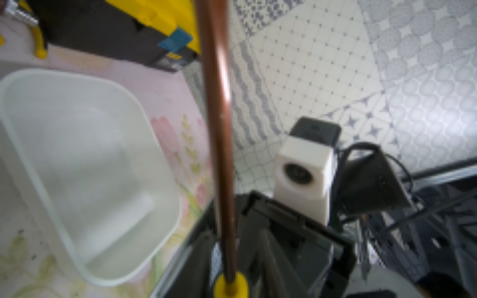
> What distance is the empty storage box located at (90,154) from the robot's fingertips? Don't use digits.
eleven inches
